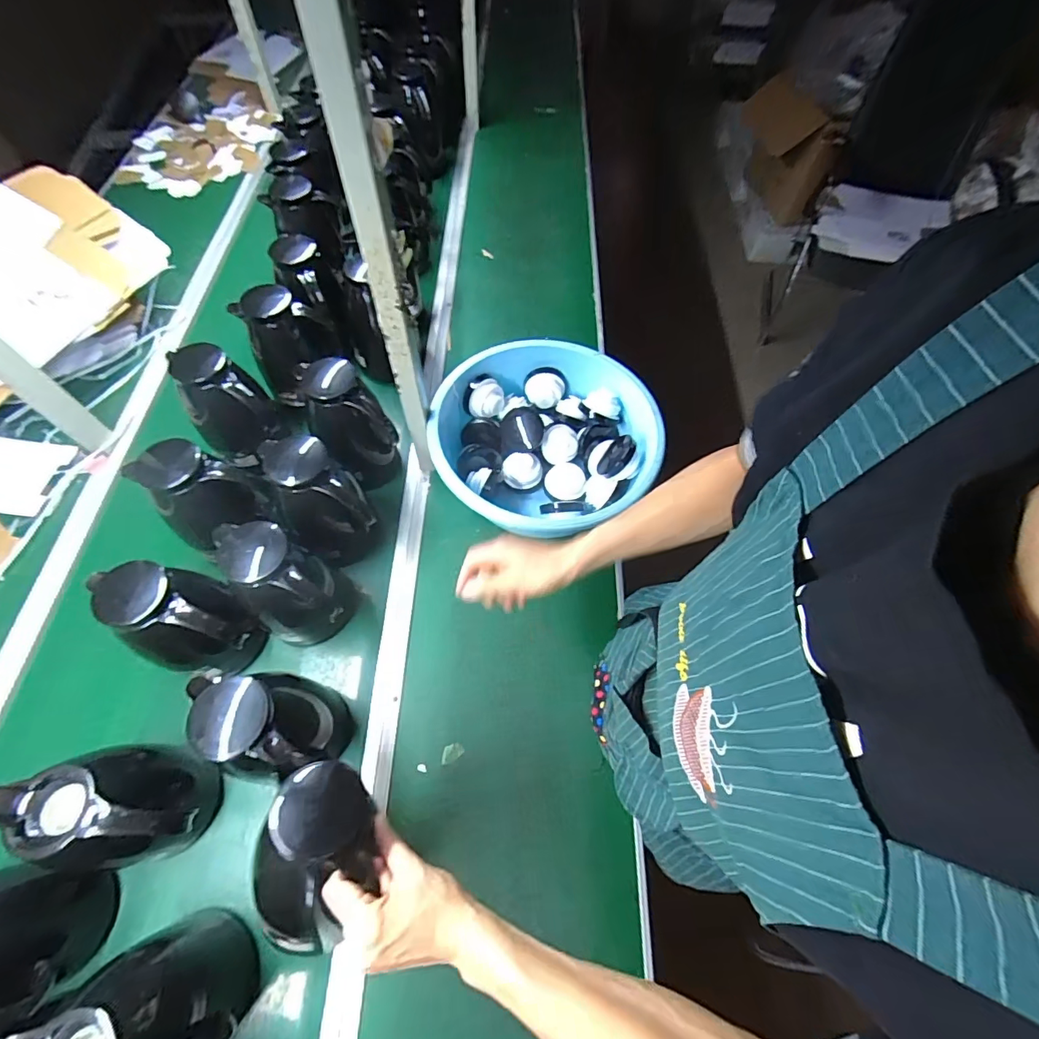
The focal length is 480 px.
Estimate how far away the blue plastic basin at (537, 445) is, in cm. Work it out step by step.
Opposite edges: (427, 438), (665, 438)
True size: about 40.8 cm
Size in the image = 665 - 427 = 238 px
Depth = focal length * true size / size in the image = 480 * 40.8 / 238 = 82.3 cm
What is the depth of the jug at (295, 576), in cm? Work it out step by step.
Opposite edges: (225, 527), (334, 636)
True size: about 21.7 cm
Size in the image = sqrt((334 - 225)^2 + (636 - 527)^2) = 154 px
Depth = focal length * true size / size in the image = 480 * 21.7 / 154 = 67.6 cm
